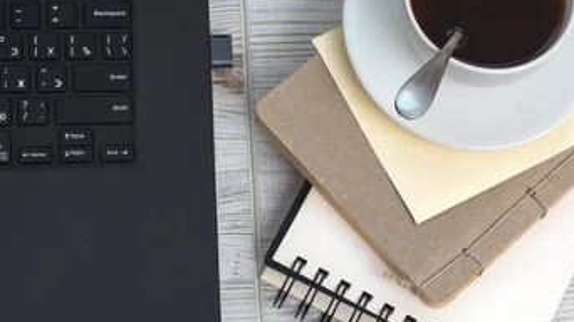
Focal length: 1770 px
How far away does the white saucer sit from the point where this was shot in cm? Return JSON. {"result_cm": 97.3}
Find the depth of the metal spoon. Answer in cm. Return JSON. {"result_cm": 94.2}
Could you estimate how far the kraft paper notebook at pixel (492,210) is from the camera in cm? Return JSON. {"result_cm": 99.3}
